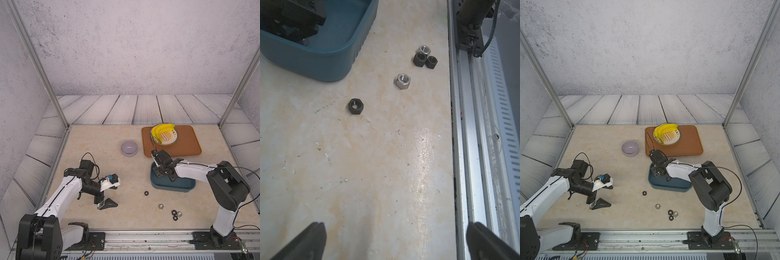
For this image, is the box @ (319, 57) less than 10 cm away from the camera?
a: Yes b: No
b
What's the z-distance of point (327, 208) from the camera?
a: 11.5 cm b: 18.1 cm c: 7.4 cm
b
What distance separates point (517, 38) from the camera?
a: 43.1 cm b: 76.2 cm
a
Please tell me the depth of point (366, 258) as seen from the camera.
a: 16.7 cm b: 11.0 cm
a
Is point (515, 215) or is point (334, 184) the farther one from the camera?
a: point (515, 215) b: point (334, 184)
a
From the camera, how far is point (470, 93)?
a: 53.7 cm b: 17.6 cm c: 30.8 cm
c
